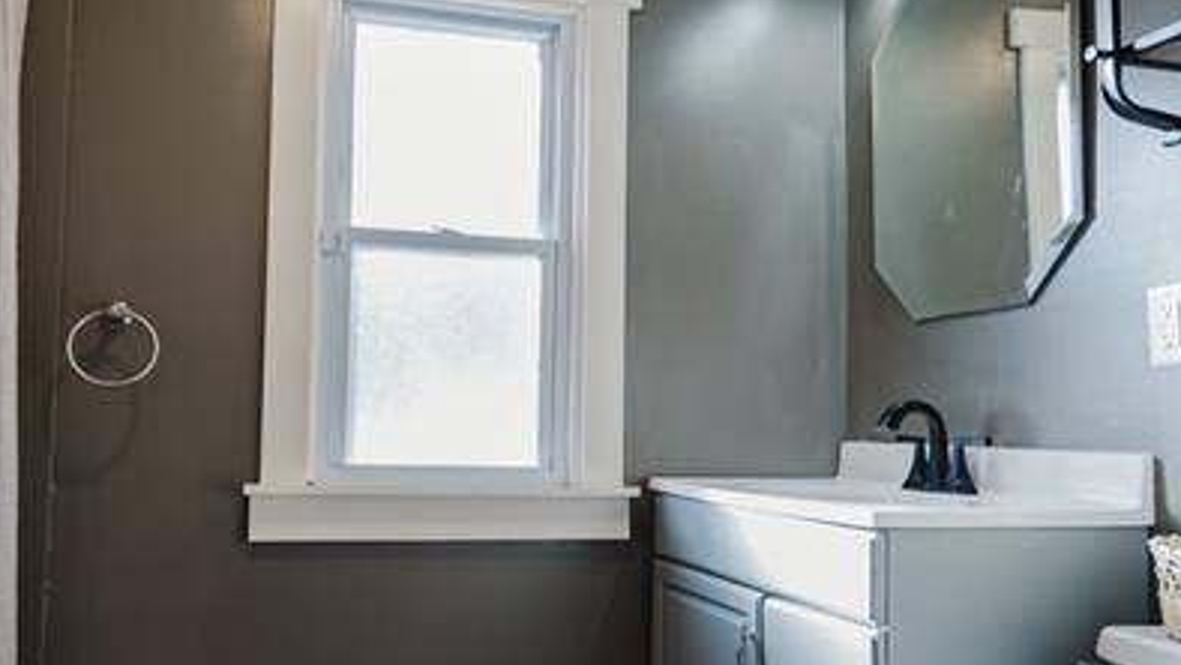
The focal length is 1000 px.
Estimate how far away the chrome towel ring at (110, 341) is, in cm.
208.4
